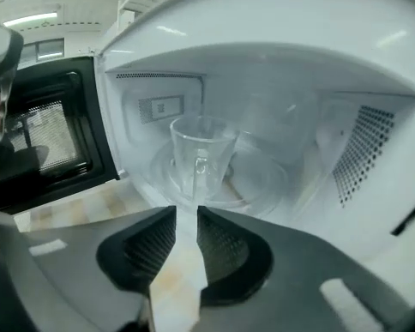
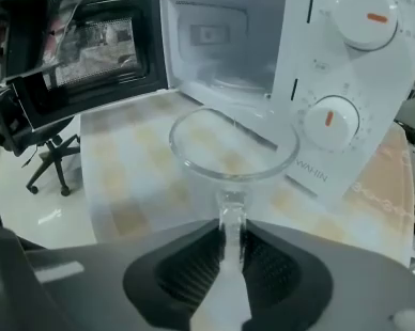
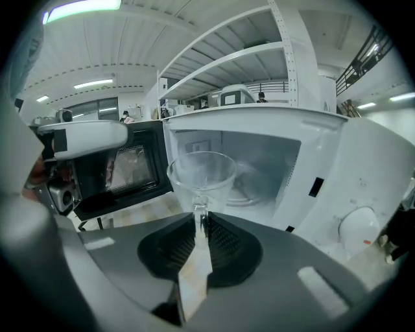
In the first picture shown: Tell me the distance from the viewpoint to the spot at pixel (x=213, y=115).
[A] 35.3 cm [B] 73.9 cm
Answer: A
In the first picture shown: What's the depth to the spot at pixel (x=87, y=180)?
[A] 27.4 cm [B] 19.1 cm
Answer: B
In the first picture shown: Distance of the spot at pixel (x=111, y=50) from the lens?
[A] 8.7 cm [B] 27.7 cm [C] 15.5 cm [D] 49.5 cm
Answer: A
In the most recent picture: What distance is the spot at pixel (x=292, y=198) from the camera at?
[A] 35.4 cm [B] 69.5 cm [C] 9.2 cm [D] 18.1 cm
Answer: C
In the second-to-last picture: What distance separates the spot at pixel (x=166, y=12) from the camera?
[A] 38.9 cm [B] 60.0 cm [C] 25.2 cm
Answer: C
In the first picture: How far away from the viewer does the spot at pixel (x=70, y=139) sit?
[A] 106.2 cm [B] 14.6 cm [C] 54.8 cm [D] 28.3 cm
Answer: B
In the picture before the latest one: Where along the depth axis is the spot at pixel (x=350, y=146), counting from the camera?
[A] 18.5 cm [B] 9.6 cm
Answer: B
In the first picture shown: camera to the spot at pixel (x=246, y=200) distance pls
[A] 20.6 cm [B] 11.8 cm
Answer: A
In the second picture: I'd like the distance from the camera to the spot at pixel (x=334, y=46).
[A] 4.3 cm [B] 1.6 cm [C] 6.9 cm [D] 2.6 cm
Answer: C
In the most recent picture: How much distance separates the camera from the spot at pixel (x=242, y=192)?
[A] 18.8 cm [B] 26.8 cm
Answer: B
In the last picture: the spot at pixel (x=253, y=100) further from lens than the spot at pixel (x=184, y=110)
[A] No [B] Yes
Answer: A
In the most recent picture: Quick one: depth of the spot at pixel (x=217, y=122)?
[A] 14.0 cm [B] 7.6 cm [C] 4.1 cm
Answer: A
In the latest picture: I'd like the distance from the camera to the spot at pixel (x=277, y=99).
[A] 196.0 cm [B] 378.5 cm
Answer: B
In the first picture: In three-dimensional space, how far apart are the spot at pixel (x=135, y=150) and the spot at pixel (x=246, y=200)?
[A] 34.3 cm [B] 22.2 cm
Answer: B
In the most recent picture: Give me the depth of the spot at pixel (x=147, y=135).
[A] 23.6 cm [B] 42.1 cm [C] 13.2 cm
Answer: A
